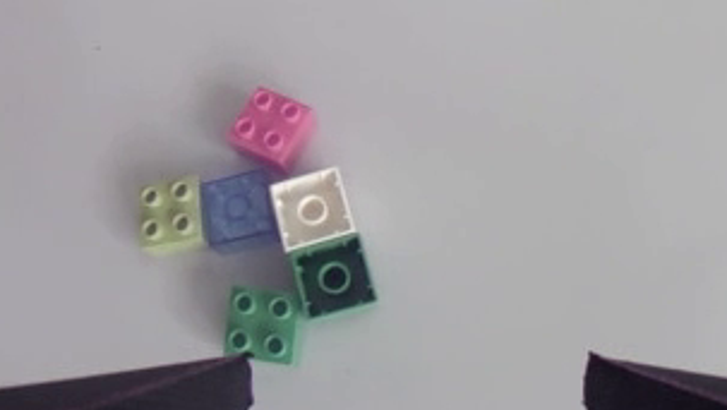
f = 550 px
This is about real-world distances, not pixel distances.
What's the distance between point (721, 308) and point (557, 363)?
94 millimetres
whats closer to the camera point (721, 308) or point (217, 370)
point (217, 370)
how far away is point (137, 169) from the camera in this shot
274 millimetres
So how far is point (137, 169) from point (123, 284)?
61 millimetres
